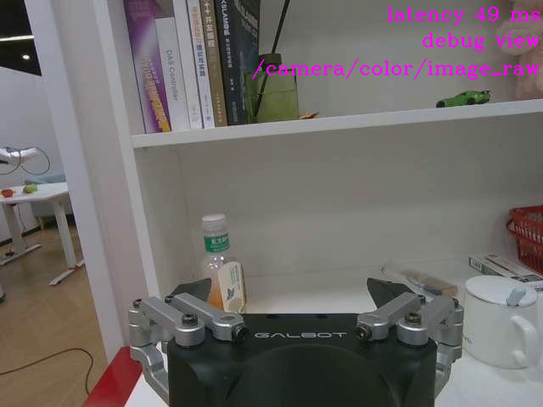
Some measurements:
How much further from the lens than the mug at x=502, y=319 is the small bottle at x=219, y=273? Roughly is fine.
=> 116 mm
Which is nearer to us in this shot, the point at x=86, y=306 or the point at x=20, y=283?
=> the point at x=86, y=306
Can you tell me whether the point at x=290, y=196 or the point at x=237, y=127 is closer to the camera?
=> the point at x=237, y=127
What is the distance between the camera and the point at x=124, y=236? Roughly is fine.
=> 777 mm
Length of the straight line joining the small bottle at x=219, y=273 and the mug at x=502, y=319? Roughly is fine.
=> 402 mm
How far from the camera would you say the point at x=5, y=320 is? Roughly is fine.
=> 2228 mm
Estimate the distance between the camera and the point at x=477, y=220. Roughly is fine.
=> 765 mm
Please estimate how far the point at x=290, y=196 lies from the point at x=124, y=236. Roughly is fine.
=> 399 mm
